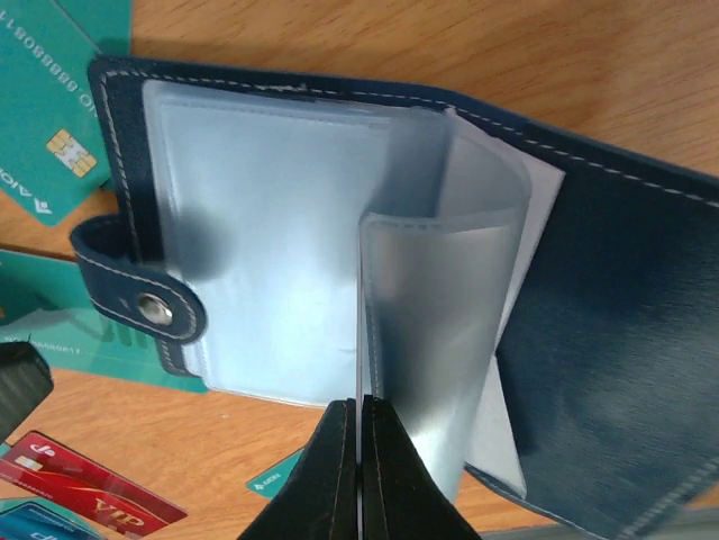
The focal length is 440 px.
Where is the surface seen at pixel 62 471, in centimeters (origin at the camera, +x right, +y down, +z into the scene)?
(-14.1, 9.8, 20.9)

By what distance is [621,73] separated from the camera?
0.092 meters

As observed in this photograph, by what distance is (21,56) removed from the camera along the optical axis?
0.330 feet

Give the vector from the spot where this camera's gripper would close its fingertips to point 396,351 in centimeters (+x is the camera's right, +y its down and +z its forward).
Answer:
(0.8, -1.6, -0.1)

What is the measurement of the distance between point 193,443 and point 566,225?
16.9 cm

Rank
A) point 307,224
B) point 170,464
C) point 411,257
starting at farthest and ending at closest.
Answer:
point 170,464 → point 307,224 → point 411,257

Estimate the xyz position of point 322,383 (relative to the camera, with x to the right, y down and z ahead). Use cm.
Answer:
(-1.1, 3.7, 14.0)

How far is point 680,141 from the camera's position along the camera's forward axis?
0.325 ft

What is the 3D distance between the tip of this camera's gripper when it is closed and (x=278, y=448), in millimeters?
102

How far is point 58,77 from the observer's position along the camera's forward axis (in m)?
0.102

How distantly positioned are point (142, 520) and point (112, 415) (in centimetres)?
9.0

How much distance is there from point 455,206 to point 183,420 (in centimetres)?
14.3

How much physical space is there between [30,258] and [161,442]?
9.6cm

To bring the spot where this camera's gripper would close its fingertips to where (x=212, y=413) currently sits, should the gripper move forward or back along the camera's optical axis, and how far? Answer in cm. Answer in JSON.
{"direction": "forward", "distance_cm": 7.8}

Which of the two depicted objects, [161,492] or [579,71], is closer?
[579,71]

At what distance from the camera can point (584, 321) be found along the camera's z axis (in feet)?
0.328

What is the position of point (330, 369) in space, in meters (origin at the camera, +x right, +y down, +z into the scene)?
(-0.008, 0.031, 0.135)

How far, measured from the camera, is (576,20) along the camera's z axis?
0.288 feet

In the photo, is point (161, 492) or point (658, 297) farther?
point (161, 492)

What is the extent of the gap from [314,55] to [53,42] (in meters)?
0.059

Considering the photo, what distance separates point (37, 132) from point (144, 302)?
52 mm

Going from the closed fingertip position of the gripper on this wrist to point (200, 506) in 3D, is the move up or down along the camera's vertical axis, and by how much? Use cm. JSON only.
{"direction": "down", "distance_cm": 8.5}

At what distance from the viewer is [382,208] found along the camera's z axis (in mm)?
103

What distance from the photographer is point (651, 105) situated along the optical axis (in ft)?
0.313

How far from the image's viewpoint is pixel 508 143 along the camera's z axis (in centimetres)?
9.0

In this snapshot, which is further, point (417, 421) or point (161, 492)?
point (161, 492)

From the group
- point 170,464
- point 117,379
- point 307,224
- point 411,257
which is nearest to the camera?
point 411,257
